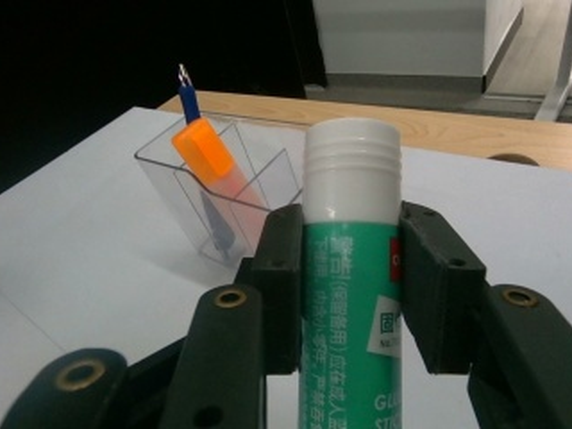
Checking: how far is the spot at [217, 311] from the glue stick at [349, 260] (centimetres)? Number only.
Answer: 3.2
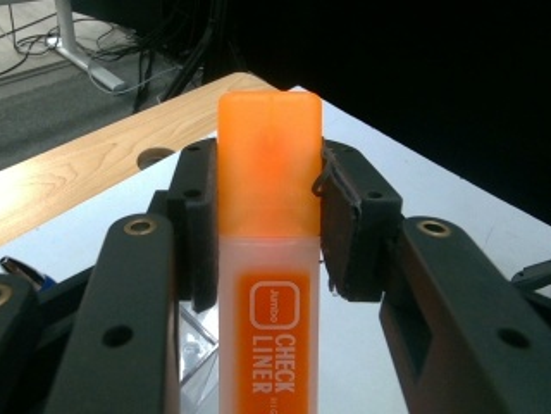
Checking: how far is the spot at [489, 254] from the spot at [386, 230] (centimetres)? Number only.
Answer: 37.2
